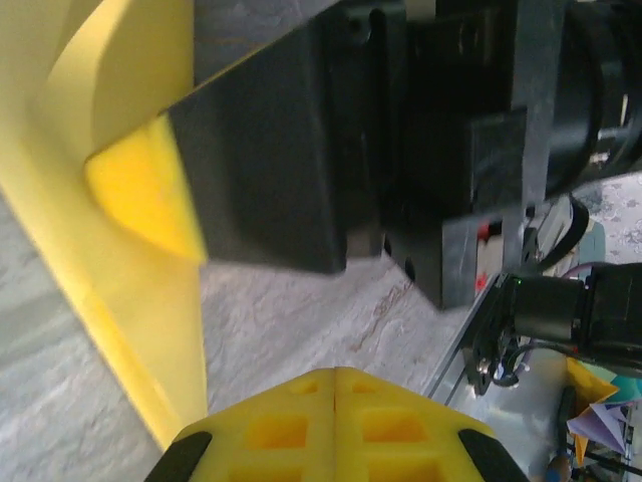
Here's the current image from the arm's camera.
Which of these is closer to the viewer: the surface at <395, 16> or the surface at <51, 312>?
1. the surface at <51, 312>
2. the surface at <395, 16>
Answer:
2.
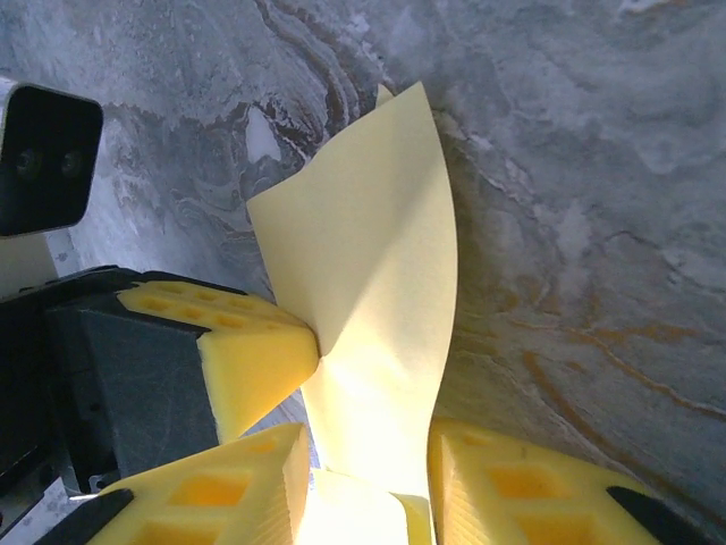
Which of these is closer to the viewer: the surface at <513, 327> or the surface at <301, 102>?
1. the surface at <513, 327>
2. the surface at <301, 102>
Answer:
1.
